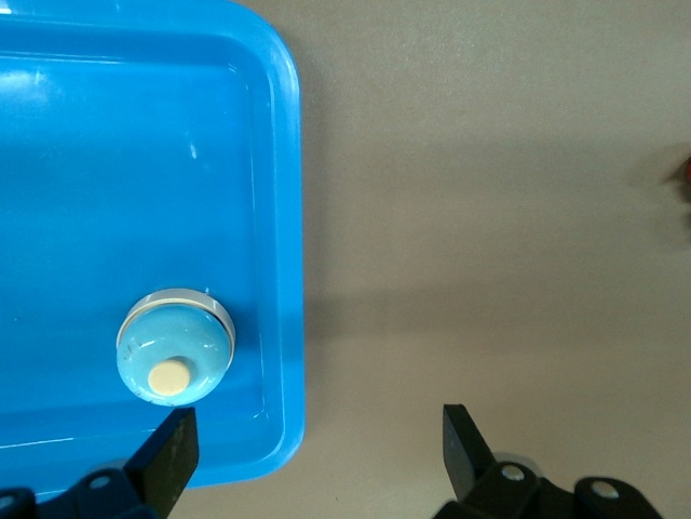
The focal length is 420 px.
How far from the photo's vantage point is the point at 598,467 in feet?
1.20

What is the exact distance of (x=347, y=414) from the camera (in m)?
0.29

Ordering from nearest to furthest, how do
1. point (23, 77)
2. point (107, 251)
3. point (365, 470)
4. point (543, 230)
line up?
1. point (23, 77)
2. point (107, 251)
3. point (543, 230)
4. point (365, 470)

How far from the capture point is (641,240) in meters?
0.29

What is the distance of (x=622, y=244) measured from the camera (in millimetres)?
285

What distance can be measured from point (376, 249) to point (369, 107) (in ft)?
0.27

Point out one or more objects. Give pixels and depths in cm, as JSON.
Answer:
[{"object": "tray", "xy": [107, 161], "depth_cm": 20.8}]

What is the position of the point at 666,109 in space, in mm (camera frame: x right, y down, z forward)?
(197, -94, 256)

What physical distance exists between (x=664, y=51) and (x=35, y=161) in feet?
1.14

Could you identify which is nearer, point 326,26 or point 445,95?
point 326,26

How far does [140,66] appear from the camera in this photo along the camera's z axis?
0.20 m

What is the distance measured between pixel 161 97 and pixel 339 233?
0.377ft

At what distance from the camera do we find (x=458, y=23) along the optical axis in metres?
0.22

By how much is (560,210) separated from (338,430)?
0.21m

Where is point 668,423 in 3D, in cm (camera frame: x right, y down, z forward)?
(27.9, 14.1, 36.1)

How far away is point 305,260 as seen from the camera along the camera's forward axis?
247 millimetres

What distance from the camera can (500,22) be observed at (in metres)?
0.22

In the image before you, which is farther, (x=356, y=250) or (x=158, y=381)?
(x=356, y=250)
